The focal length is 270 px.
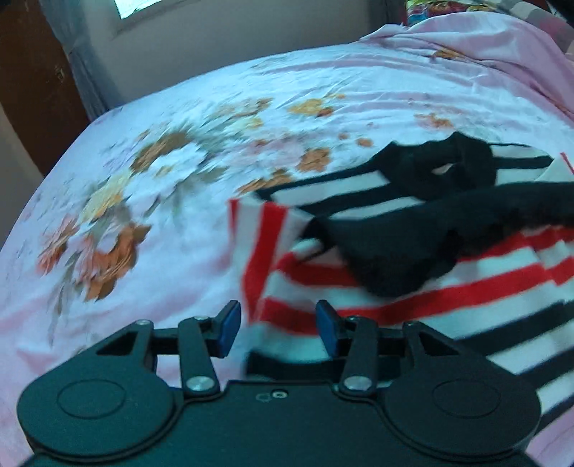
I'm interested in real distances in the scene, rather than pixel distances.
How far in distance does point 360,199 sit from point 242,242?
11.5 cm

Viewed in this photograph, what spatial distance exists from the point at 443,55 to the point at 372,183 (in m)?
0.610

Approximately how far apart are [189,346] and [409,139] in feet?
1.092

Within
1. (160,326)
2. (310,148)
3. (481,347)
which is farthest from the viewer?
(310,148)

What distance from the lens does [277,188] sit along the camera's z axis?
0.248 meters

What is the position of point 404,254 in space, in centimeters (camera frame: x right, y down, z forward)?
(8.4, 0.7, 16.8)

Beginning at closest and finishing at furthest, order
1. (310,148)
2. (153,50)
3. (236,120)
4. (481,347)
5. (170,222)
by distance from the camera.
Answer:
(481,347) → (170,222) → (310,148) → (236,120) → (153,50)

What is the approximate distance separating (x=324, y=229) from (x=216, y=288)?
100mm

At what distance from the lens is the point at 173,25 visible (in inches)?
43.48

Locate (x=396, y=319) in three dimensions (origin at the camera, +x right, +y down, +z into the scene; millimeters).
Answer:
(76, 50, 159)

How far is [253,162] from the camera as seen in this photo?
31.6 centimetres

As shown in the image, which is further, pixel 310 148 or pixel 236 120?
pixel 236 120

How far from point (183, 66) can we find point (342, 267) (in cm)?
170.7

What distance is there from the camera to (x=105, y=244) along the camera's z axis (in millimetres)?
287

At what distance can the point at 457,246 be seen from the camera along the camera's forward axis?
17.1 centimetres

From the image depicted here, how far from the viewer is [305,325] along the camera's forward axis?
16.6 centimetres

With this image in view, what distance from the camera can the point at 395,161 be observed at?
9.99 inches

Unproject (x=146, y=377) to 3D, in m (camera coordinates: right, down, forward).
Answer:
(-0.035, 0.035, 0.058)

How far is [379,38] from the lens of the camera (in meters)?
0.691

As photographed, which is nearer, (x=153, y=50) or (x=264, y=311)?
(x=264, y=311)

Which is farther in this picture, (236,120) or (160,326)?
(236,120)

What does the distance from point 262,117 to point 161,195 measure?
0.207 meters

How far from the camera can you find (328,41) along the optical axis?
4.193 ft
